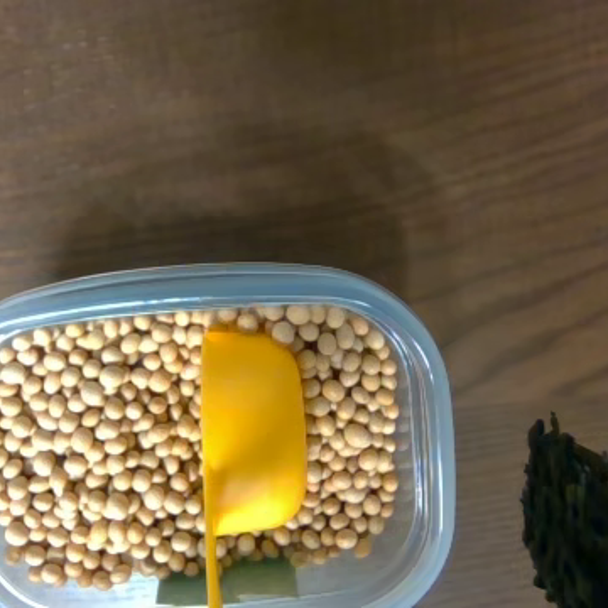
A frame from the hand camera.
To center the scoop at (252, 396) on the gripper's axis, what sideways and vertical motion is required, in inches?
0.2 right, 0.9 down
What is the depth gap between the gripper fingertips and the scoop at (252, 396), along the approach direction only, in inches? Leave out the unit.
2.7
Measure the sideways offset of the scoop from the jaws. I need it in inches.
0.2 right
